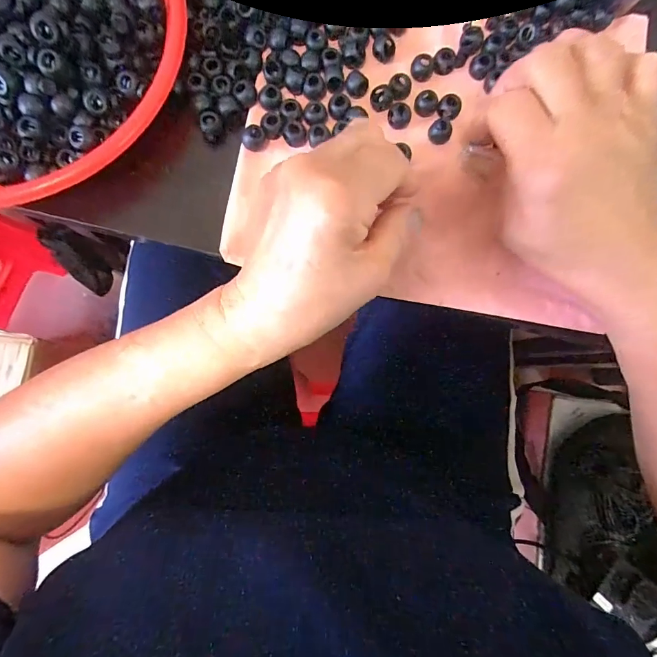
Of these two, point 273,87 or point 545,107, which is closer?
point 545,107

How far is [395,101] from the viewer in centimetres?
26.5

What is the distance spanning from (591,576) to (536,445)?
0.162 m

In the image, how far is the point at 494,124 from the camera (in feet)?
0.690

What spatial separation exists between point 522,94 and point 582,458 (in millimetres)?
517

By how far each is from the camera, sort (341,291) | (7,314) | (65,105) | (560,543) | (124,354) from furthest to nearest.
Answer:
1. (7,314)
2. (560,543)
3. (65,105)
4. (124,354)
5. (341,291)

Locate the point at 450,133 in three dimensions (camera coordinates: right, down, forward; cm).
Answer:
(8.3, -13.3, 26.6)

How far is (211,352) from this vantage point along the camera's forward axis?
0.655ft

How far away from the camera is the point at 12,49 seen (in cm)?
22.1

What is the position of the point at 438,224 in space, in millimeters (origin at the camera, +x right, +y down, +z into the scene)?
(72, -68, 256)

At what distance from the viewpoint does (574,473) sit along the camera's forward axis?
532 mm

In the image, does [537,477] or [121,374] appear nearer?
[121,374]

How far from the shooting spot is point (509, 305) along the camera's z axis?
25.4cm

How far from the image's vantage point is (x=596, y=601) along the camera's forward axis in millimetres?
482

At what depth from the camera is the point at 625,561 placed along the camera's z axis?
1.590ft

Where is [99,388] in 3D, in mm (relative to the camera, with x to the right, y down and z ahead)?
(-120, 31, 205)

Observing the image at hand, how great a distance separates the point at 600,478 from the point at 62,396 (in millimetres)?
621

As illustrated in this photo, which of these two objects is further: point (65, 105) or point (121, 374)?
point (65, 105)

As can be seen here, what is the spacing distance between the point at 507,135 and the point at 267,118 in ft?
0.486

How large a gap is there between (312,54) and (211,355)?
214 mm

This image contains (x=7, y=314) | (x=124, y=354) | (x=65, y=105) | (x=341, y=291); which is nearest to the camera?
(x=341, y=291)

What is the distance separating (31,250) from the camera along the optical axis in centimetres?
87.0

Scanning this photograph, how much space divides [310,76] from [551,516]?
0.585m
